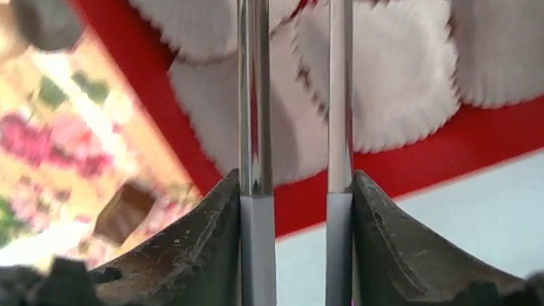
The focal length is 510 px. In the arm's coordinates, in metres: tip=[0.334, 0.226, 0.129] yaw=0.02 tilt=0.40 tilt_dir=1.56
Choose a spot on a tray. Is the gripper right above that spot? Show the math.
Tray: at (485, 137)
Where the gripper would land: (294, 54)
Gap right in the image ≈ 0.090 m
Gap up in the image ≈ -0.036 m
Image right, in the arm's axes = (cos(yaw), sin(yaw)) = (cos(0.02), sin(0.02)) = (1.000, 0.020)
Image up, in the arm's axes = (-sin(yaw), cos(yaw)) = (-0.020, 1.000)
Move = gap right × image right + gap up × image up = 0.090 × (1.000, 0.020) + (-0.036) × (-0.020, 1.000) = (0.091, -0.034) m
Goal = tip + move = (0.334, 0.226) + (0.091, -0.034) = (0.425, 0.192) m
Distance to move = √(0.091² + (-0.034)²) = 0.097 m
Lined up (within 0.02 m)? 0.097 ≥ 0.02, so no
